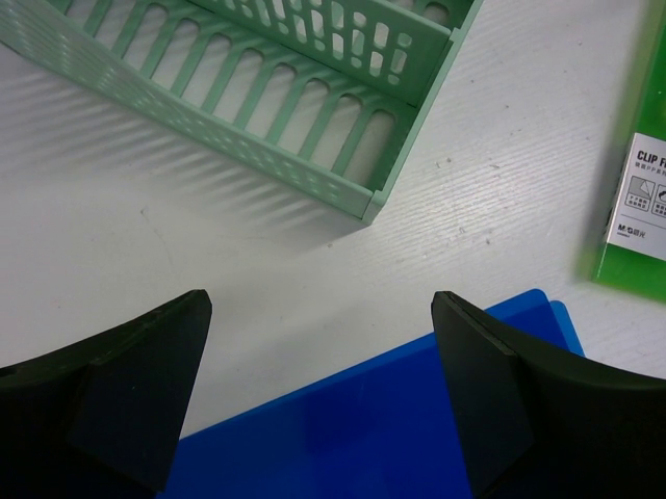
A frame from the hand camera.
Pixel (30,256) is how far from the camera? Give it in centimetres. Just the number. 25.9
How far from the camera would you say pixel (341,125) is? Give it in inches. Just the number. 10.2
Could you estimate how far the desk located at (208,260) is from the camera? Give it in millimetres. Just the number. 258
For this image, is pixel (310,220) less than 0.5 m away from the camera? Yep.
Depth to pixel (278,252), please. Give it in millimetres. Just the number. 257
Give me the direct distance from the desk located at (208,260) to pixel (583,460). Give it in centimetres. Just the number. 23.1
